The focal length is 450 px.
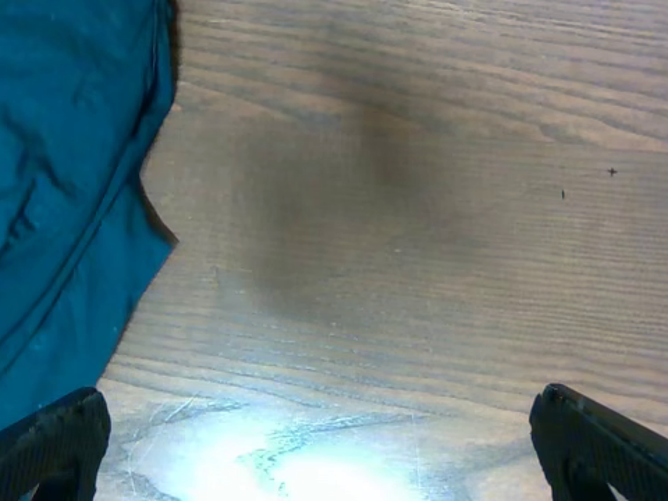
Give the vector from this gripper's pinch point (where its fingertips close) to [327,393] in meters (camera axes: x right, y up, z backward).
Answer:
(-0.001, -0.051, -0.175)

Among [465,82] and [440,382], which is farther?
[465,82]

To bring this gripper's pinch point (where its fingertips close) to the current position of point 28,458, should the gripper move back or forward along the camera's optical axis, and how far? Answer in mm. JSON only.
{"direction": "back", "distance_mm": 26}

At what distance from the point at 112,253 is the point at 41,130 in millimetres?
77

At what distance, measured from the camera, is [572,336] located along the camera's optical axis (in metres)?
0.283

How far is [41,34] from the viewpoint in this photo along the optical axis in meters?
0.238

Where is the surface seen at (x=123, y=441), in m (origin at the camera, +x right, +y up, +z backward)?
(-0.123, -0.112, -0.258)

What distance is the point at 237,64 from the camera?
30.5cm

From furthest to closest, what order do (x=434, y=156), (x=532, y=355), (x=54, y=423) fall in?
(x=434, y=156) > (x=532, y=355) > (x=54, y=423)

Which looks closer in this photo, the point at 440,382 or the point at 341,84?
the point at 440,382

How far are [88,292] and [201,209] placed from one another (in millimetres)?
82

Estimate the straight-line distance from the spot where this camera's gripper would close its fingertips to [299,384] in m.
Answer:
0.182

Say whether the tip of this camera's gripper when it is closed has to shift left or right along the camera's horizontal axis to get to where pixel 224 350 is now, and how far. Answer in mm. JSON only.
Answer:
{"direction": "left", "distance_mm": 63}

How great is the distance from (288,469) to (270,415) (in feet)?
0.106

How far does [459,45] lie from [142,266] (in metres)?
0.258

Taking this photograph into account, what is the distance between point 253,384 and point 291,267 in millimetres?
74

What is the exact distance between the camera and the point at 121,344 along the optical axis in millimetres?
268

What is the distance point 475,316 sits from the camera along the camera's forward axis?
28.2 centimetres

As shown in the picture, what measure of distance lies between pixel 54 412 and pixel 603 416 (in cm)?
9.5

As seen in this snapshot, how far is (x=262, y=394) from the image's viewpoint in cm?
26.8

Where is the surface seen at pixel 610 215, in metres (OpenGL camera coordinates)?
(0.180, 0.023, -0.299)

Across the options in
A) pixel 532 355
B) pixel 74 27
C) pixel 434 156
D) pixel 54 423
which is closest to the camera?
pixel 54 423

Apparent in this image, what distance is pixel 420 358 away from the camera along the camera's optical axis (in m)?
0.276

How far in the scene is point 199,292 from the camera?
0.276 metres

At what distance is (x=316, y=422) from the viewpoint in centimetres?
26.6

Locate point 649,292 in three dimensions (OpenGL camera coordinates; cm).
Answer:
(20.0, -2.7, -29.0)

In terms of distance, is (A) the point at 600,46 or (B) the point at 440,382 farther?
(A) the point at 600,46
